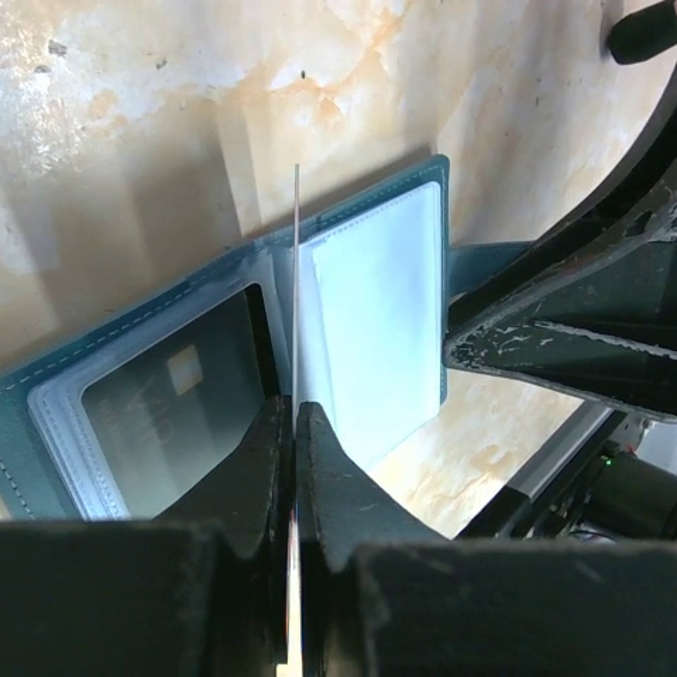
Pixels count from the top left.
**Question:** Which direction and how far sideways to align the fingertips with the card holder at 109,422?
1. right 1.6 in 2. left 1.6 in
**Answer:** 2. left 1.6 in

